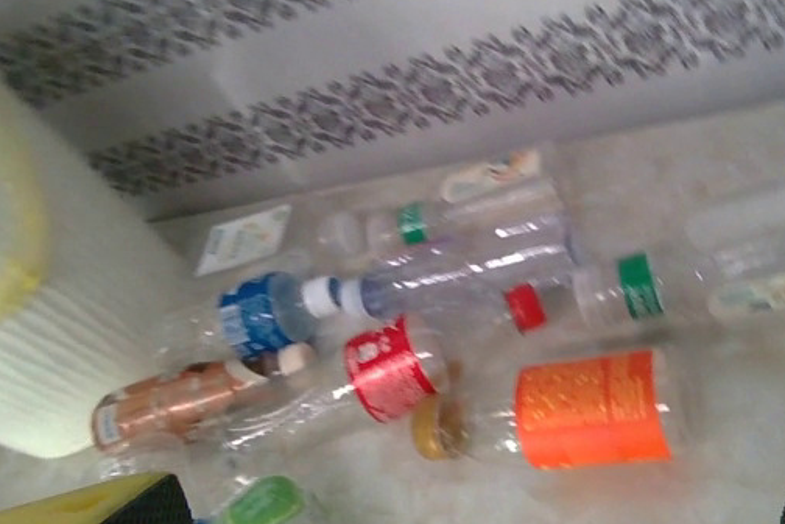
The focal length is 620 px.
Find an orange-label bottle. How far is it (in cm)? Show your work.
Pixel: (586, 412)
Edges: (518, 424), (655, 404)
Size in pixels = sqrt((655 - 518)^2 + (424 - 404)^2) = 138 px
Actual size: about 7.2 cm
Distance from the camera = focal length * actual size / size in pixels = 620 * 7.2 / 138 = 32.3 cm
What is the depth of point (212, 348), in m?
0.477
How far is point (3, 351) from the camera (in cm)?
43.9
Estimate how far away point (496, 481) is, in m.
0.367
